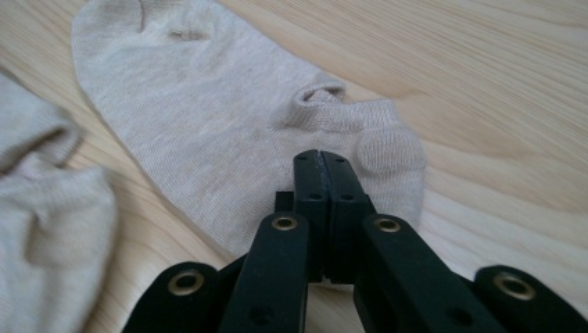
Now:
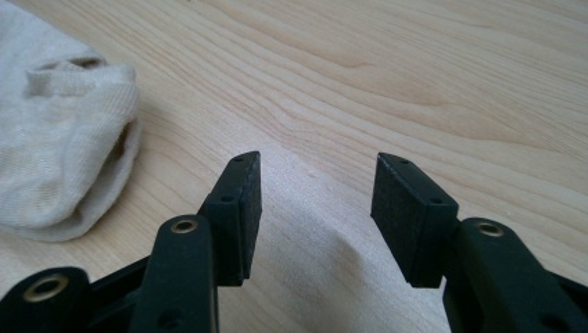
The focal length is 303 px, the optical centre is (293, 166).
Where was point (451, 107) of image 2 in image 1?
[535, 160]
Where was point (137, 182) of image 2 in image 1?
[110, 292]
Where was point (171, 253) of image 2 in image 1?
on the gripper
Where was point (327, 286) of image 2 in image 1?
out of view
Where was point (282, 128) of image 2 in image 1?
hidden
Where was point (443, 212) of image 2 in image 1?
on the gripper
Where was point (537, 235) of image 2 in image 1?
out of view
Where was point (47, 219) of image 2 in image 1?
out of view
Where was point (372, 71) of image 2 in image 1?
[424, 103]
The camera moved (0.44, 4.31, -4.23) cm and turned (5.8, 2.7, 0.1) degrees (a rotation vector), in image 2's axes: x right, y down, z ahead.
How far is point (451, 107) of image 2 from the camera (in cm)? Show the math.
Match in image 1: (535, 160)
Lens distortion: small
With the camera's turn undone = (535, 160) rotated by (-5.8, -2.7, -0.1) degrees = (513, 190)
Shift in y = 190 - 107 = 83 px
Pixels from centre = 190 - 166 = 24 px
Depth = (focal length * move down - pixels from centre * move ahead) / shift = (303 * 4.31 - 24 * (-4.23)) / 83 = (1305.93 - (-101.52)) / 83 = 1407.45 / 83 = 17.0 cm
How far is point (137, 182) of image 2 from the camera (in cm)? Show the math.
Match in image 1: (110, 292)
Lens distortion: small
With the camera's turn undone = (110, 292) rotated by (-5.8, -2.7, -0.1) degrees = (80, 335)
Shift in y = 335 - 182 = 153 px
Pixels from centre = 335 - 166 = 169 px
Depth = (focal length * move down - pixels from centre * move ahead) / shift = (303 * 4.31 - 169 * (-4.23)) / 153 = (1305.93 - (-714.87)) / 153 = 2020.8 / 153 = 13.2 cm
